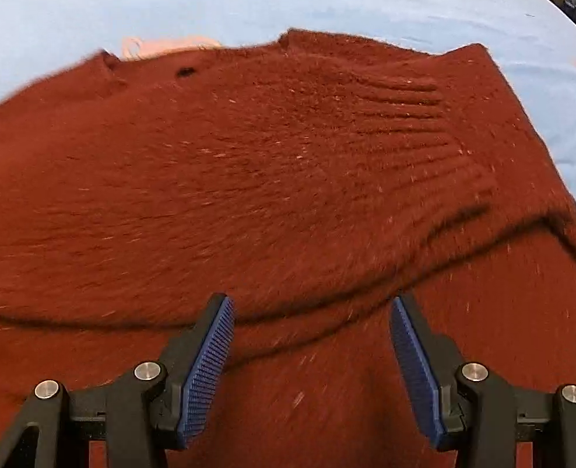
What's the z-distance of the surface at x=569, y=90 from the camera?
31.2 cm
If I'm looking through this camera, how far away is the surface at x=78, y=12?
35.0 cm
Does the surface at x=31, y=31 lie beyond 60 cm of the camera?
Nope
Determine whether the surface at x=503, y=199 is located at a distance greater than 10 cm from the camera.
Yep
camera to the surface at x=549, y=111 distance pls
28.6 cm
Which sits further from the lens, the surface at x=563, y=380 or the surface at x=533, y=94?
The surface at x=533, y=94
